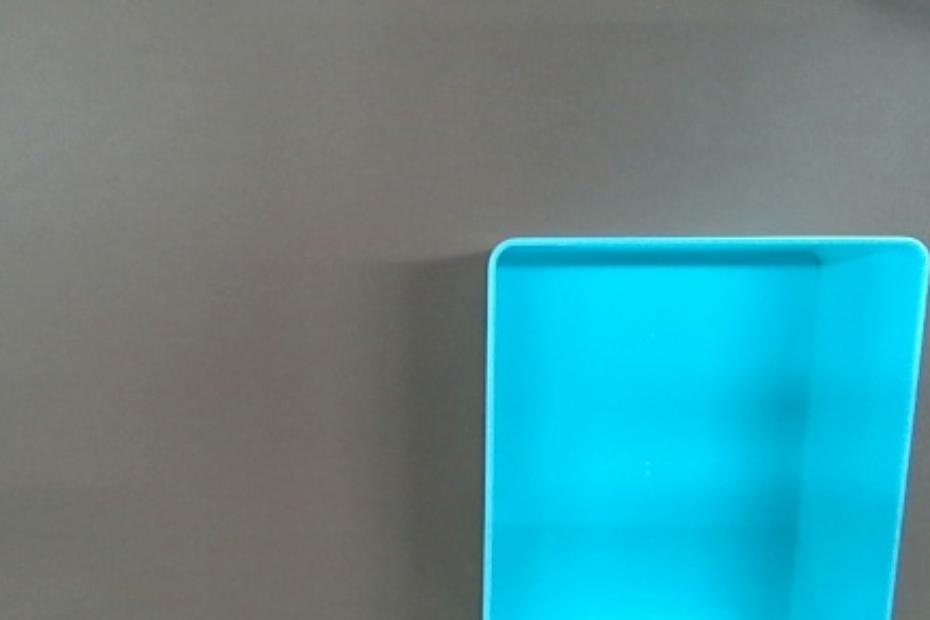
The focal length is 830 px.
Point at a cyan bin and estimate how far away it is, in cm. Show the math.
Position in the image: (704, 396)
Edge pixels: (487, 496), (901, 503)
Span in pixels = √((901 - 487)² + (503 - 496)²) = 414 px
Real span ≈ 25.5 cm
Depth = focal length · real span / span in pixels = 830 · 25.5 / 414 = 51.1 cm
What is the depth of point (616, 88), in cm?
53.2
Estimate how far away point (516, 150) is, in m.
0.54
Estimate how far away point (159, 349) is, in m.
0.57
